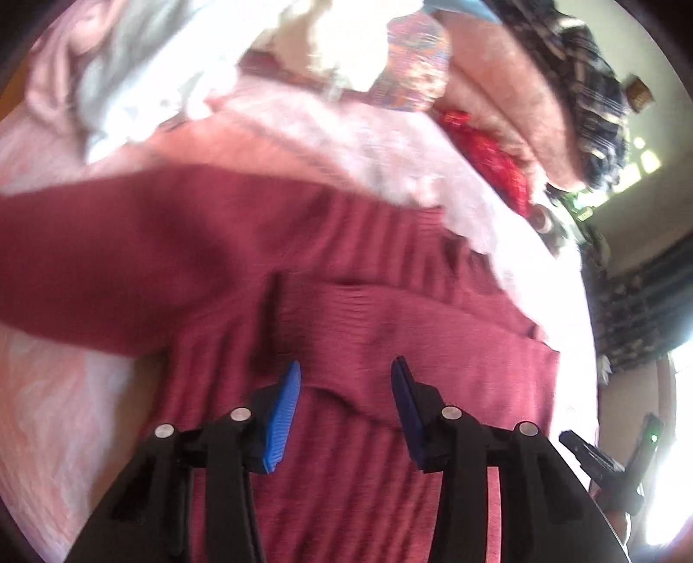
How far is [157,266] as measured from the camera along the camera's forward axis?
14.7cm

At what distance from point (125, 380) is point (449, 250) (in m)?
0.33

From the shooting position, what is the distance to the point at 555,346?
1.224 feet

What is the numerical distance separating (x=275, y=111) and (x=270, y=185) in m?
0.15

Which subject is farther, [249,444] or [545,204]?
[545,204]

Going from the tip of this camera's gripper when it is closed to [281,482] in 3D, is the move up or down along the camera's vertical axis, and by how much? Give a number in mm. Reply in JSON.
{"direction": "down", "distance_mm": 85}

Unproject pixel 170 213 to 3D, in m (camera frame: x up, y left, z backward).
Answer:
(0.062, 0.133, -0.163)

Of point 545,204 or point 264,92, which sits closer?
point 264,92

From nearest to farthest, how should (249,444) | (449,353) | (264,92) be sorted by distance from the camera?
(249,444)
(449,353)
(264,92)

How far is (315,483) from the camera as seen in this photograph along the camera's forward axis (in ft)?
0.48

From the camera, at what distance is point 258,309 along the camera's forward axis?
169 millimetres

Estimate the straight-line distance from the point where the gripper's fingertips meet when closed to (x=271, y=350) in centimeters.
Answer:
5.8

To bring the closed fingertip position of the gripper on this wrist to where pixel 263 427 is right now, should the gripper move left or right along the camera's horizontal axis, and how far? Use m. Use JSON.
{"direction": "left", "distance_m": 0.025}

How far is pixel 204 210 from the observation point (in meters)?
0.17

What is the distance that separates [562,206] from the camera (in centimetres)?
108.6

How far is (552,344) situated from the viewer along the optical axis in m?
0.37

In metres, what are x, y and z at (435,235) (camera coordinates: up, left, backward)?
(0.068, -0.103, -0.286)

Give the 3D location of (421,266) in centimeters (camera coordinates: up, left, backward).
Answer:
(2.8, -7.5, -25.5)

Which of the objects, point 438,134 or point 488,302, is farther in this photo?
point 438,134

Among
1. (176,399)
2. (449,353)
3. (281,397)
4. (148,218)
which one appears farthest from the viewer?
(449,353)

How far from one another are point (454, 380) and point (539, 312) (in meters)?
0.30

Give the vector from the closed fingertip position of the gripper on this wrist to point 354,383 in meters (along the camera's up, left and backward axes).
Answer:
(-0.029, -0.006, -0.053)

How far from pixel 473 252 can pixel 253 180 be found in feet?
0.91

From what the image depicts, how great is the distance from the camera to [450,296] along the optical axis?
25.9 cm

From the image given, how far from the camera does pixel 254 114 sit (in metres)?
0.25

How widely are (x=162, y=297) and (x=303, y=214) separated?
0.13 m

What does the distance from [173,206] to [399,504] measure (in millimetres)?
296
